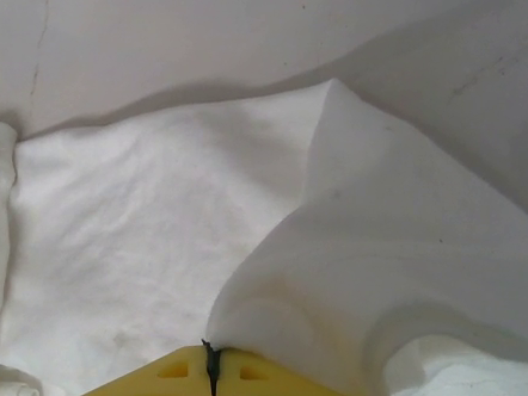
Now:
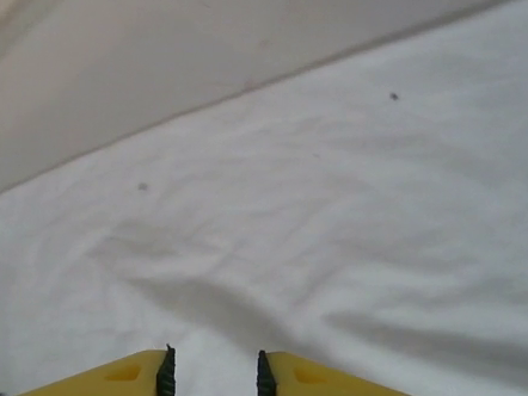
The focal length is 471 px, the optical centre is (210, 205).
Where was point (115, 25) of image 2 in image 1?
out of view
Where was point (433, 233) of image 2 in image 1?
out of view
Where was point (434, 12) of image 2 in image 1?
out of view
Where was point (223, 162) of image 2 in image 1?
out of view
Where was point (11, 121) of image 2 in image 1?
out of view
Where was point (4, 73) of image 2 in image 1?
out of view
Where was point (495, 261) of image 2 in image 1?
out of view
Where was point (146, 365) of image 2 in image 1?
on the gripper
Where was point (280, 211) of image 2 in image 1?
out of view
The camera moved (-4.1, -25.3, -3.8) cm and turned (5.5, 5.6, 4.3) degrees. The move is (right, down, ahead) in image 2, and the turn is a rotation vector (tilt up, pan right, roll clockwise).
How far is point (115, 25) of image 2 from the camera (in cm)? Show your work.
In image 1: out of view, so can't triangulate
Depth by eye: about 26.5 cm
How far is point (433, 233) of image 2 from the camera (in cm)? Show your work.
In image 1: out of view, so can't triangulate
Depth by eye: about 19.1 cm
